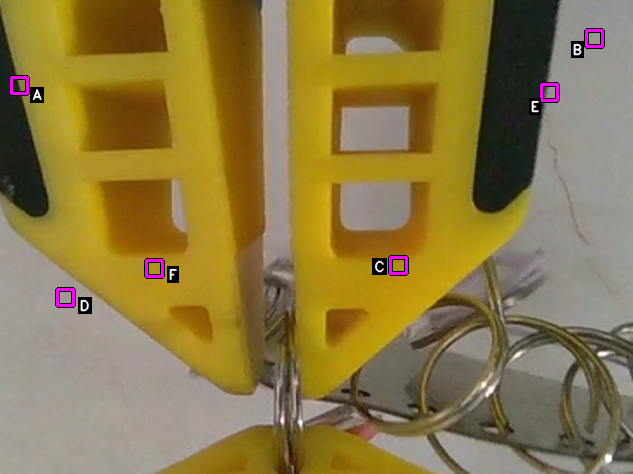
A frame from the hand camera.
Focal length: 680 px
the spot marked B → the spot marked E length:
0.9 inches
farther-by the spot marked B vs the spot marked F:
6.5 inches
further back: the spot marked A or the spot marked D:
The spot marked D
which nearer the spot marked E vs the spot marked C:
The spot marked C
